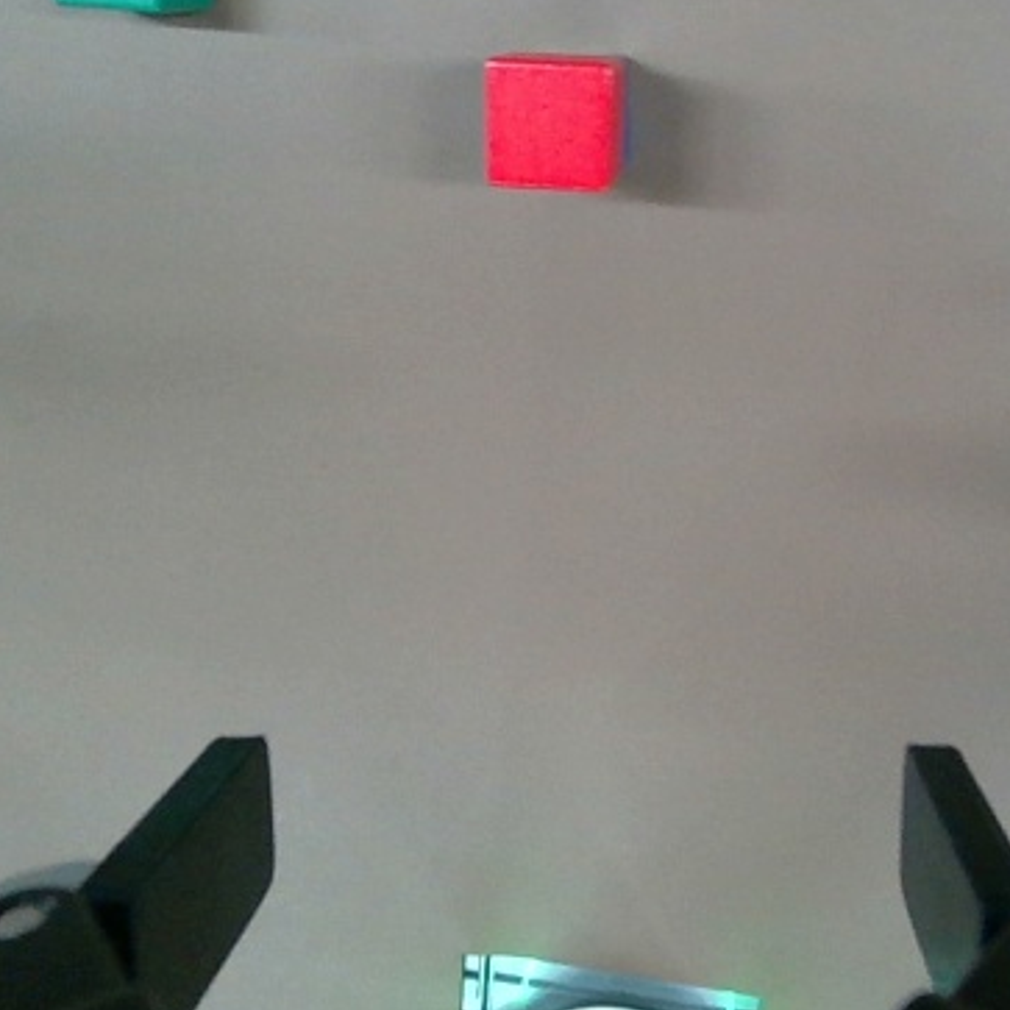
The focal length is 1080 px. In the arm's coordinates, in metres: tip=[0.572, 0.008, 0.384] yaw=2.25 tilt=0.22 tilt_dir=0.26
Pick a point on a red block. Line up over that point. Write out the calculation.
Red block: pixel (555, 109)
Where the gripper would land: (708, 258)
Gap right in the picture: about -0.059 m
Gap up in the picture: about 0.078 m
Picture right, in the arm's axes = (cos(yaw), sin(yaw)) = (cos(2.25), sin(2.25)) = (-0.628, 0.778)
Picture up, in the arm's axes = (-sin(yaw), cos(yaw)) = (-0.778, -0.628)
Move = gap right * picture right + gap up * picture up = -0.059 * (-0.628, 0.778) + 0.078 * (-0.778, -0.628) = (-0.024, -0.095) m
Goal = tip + move = (0.572, 0.008) + (-0.024, -0.095) = (0.548, -0.087) m
Distance to move = sqrt((-0.024)^2 + (-0.095)^2) = 0.098 m
Lined up before moving (within 0.02 m)? 0.098 >= 0.02, so no
